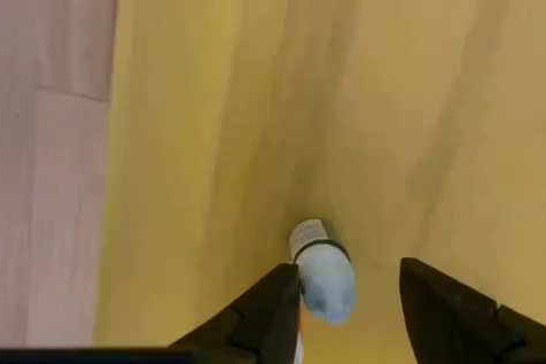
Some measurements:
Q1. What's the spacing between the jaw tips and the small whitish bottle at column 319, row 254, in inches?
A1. About 0.4 in from the small whitish bottle at column 319, row 254.

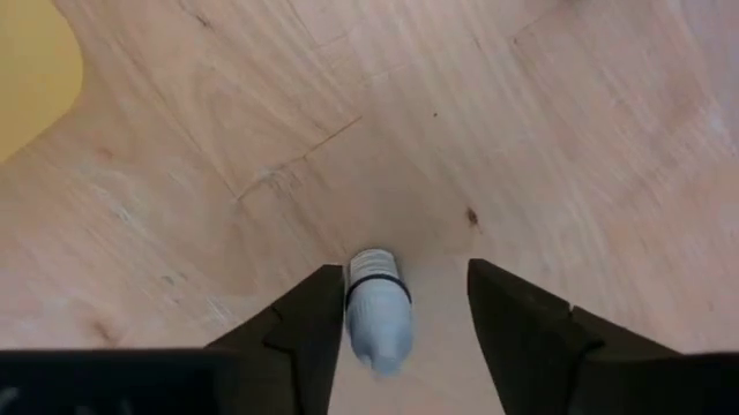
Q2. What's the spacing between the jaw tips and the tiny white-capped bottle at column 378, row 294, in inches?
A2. About 0.8 in from the tiny white-capped bottle at column 378, row 294.

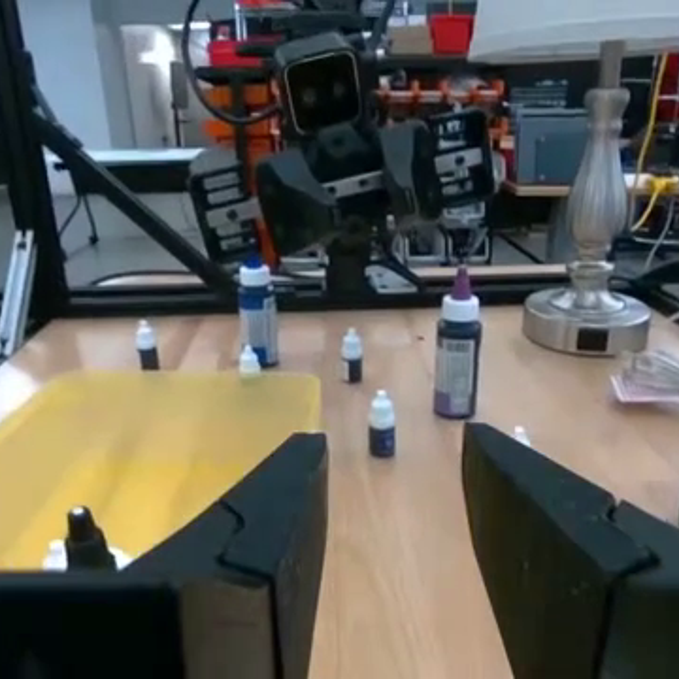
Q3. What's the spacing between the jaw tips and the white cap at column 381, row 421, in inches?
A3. About 12.5 in from the white cap at column 381, row 421.

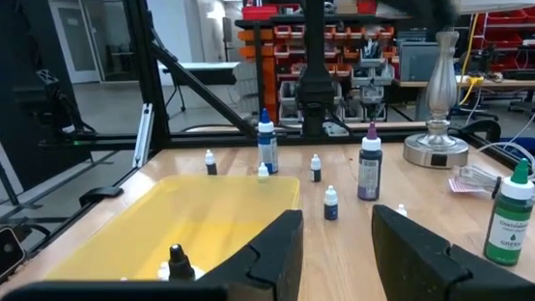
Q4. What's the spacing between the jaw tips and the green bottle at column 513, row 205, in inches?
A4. About 11.4 in from the green bottle at column 513, row 205.

